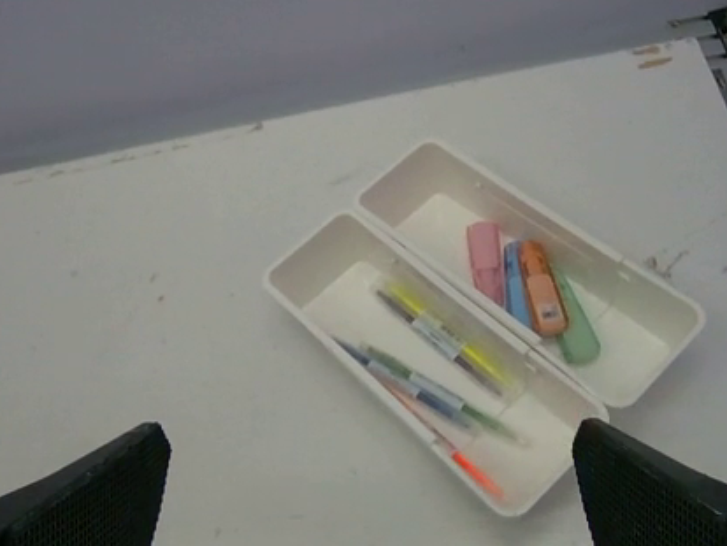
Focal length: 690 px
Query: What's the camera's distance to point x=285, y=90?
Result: 76 cm, roughly.
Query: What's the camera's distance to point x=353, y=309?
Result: 58 cm, roughly.
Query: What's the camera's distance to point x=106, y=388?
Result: 60 cm, roughly.
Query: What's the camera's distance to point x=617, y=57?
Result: 69 cm, roughly.
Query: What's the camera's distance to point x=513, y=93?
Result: 69 cm, roughly.
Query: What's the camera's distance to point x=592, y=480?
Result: 13 cm, roughly.
